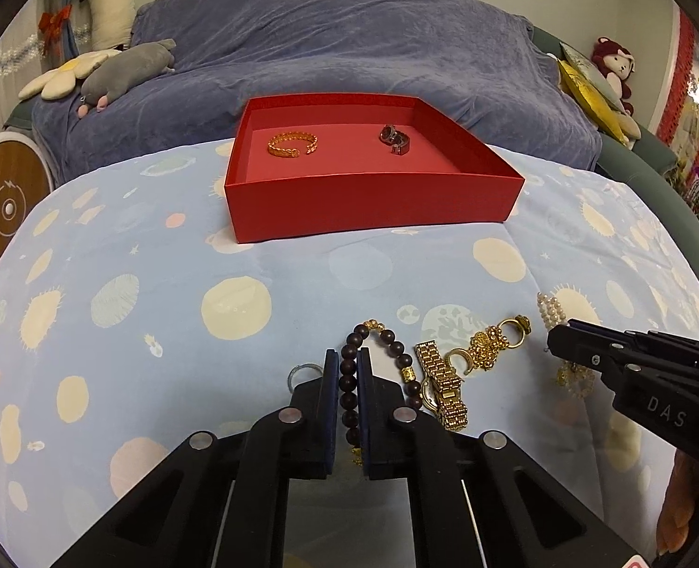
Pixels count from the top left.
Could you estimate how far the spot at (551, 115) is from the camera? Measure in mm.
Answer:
I'd say 754mm.
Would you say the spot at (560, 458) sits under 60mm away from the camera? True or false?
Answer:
false
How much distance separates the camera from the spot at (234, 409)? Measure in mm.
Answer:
About 127mm.
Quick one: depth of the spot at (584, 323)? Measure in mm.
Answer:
131mm from the camera.
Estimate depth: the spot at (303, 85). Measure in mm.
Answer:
About 644mm.
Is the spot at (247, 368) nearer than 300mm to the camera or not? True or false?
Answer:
true
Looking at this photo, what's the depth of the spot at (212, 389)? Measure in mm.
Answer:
Maybe 132mm.
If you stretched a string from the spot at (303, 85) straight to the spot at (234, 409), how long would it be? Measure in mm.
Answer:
I'd say 794mm.
